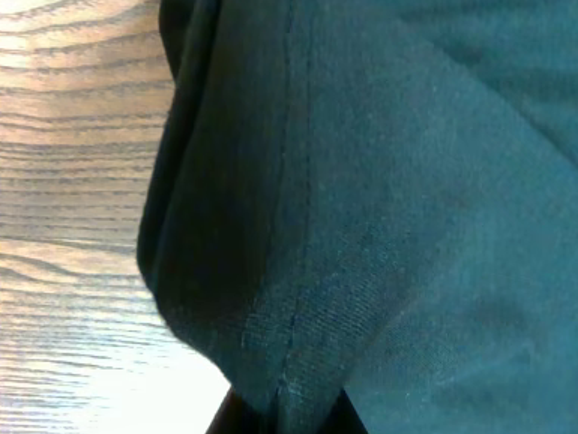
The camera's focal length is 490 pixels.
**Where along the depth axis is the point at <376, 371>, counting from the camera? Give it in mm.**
219 mm

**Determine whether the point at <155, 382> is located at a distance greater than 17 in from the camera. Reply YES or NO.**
NO

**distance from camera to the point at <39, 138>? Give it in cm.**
19 cm

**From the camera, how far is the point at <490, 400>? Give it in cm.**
24 cm

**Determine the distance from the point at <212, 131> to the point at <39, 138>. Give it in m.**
0.07 m

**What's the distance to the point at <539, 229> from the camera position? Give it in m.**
0.22 m

